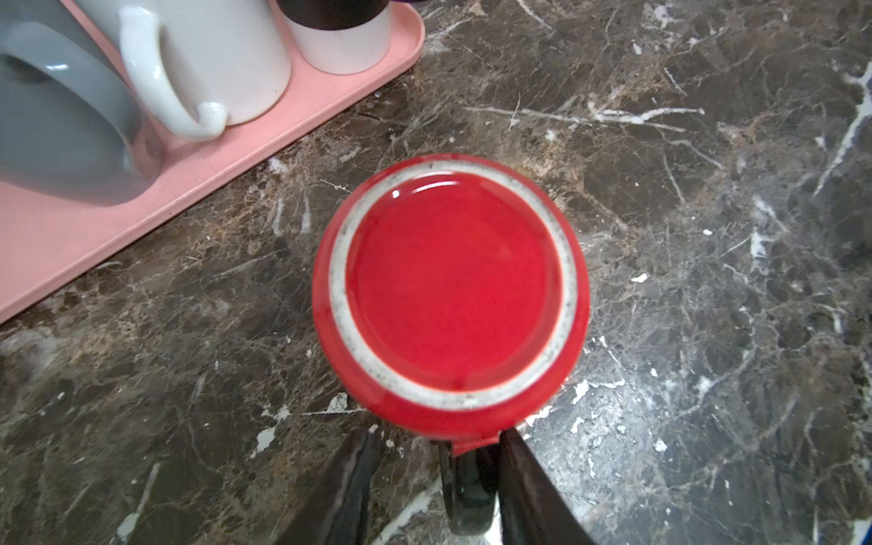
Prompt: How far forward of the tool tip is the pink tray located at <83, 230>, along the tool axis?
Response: 10.8 cm

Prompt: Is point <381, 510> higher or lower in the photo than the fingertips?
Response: Lower

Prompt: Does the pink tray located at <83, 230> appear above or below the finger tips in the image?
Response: Above

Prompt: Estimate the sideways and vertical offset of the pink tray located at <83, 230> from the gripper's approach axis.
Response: Left 19.9 cm, then up 2.9 cm

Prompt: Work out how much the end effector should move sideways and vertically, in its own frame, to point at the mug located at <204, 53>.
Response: Left 11.3 cm, then up 11.1 cm

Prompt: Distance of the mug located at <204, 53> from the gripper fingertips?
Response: 20.2 cm

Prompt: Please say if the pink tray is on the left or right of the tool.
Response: Left

